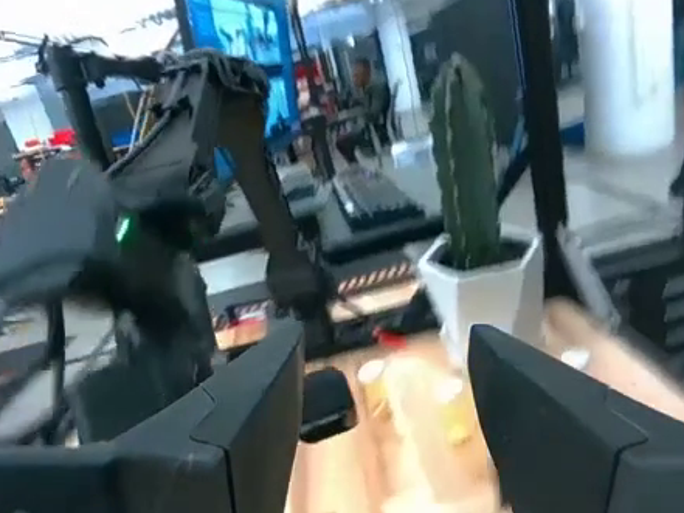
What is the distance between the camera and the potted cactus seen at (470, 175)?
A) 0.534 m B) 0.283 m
A) 0.534 m
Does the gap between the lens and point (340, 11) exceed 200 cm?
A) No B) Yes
B) Yes
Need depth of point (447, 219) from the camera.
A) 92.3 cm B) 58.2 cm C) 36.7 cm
B) 58.2 cm
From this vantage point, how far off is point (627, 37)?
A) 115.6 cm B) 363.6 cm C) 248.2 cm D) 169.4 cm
B) 363.6 cm
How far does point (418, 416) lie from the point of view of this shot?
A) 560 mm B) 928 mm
A) 560 mm
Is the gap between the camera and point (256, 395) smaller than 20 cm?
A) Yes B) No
A) Yes
